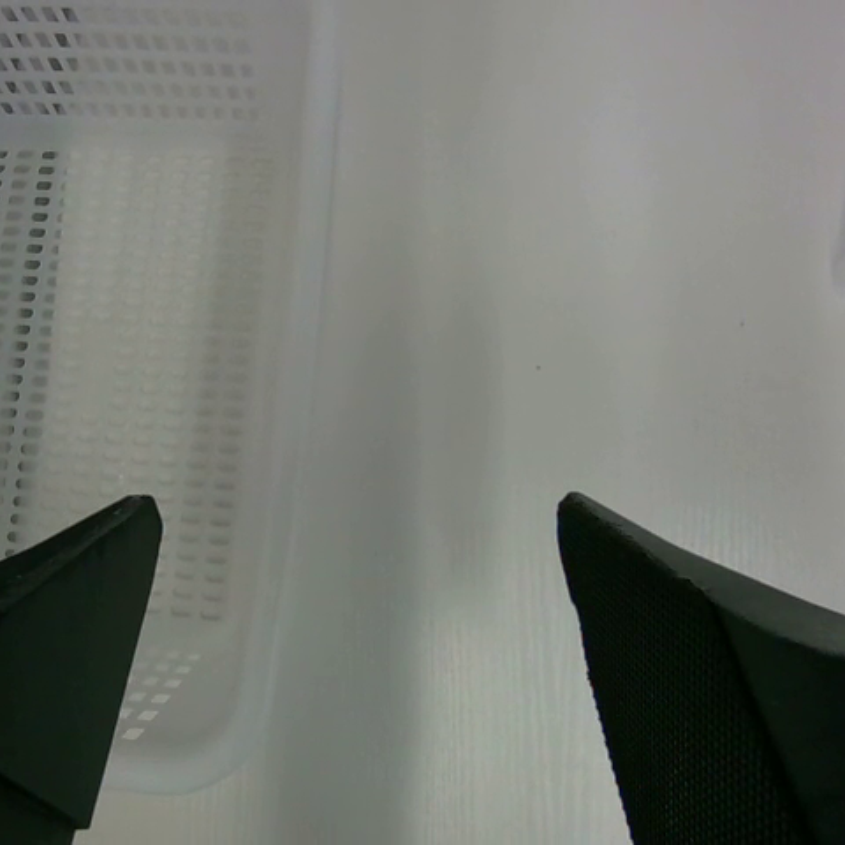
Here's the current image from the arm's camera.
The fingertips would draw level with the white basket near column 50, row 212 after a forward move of 26.1 centimeters.
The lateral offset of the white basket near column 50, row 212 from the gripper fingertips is 17.3 centimeters left.
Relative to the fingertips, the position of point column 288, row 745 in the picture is lower.
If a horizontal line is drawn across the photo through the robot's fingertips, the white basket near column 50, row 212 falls above it.
